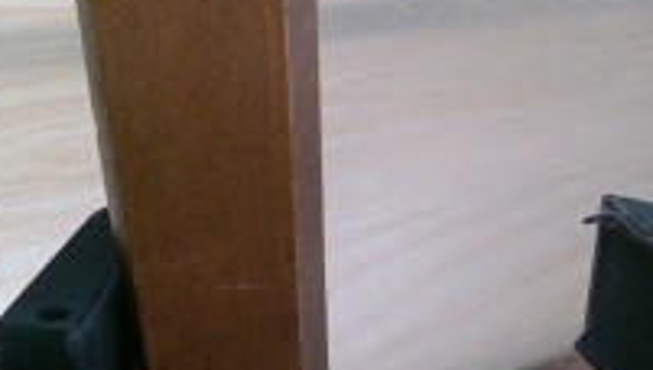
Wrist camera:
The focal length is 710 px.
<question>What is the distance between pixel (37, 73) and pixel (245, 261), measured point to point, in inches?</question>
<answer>6.9</answer>
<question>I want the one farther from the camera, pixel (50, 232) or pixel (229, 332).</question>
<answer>pixel (50, 232)</answer>
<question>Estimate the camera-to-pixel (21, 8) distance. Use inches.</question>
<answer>9.4</answer>
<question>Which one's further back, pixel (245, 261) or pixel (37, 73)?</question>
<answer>pixel (37, 73)</answer>
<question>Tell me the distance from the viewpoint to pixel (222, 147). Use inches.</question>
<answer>2.6</answer>
